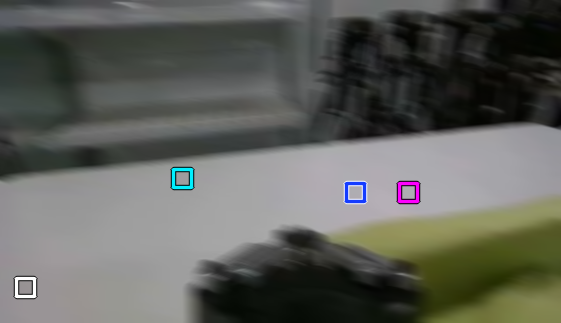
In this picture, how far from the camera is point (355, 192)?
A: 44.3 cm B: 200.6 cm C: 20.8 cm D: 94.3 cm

A

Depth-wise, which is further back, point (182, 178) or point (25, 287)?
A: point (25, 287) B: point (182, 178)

B

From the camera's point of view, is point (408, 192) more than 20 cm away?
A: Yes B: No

A

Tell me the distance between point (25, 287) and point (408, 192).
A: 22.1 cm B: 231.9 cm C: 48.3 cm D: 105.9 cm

C

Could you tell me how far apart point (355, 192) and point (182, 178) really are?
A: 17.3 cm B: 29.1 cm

B

